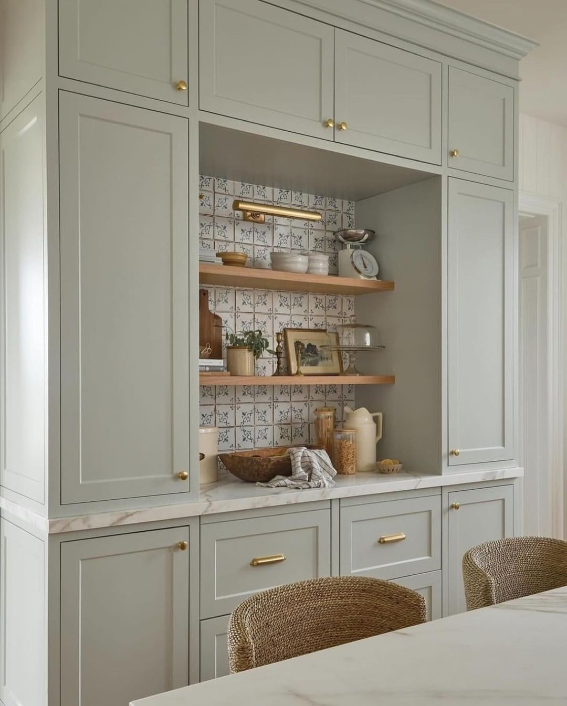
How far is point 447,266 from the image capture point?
2846 mm

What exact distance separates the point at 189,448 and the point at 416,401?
1.16 meters

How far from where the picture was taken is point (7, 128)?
2283 millimetres

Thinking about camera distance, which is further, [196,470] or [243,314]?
[243,314]

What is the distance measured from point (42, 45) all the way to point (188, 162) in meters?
0.53

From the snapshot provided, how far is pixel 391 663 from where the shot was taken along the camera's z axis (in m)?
1.08

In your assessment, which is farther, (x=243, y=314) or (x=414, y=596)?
(x=243, y=314)

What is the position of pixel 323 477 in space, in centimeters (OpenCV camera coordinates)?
(15, 46, 252)

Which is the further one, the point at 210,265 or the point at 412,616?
the point at 210,265

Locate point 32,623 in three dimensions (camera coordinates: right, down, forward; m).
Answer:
(-0.77, 0.83, 2.07)

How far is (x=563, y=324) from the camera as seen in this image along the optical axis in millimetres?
4227

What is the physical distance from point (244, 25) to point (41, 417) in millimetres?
1459

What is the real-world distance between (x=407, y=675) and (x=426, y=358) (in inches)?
77.2

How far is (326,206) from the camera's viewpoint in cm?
319

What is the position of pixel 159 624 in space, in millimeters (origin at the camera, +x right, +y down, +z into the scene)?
(-386, 850, 2109)

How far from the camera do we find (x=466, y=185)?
292cm

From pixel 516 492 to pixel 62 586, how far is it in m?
2.04

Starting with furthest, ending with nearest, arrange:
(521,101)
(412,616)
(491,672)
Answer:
(521,101)
(412,616)
(491,672)

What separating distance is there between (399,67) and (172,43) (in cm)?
99

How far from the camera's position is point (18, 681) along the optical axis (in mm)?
2172

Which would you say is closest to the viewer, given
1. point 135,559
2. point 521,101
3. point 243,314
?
point 135,559

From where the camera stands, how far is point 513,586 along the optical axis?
1.75 m

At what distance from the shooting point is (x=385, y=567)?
2.66 metres
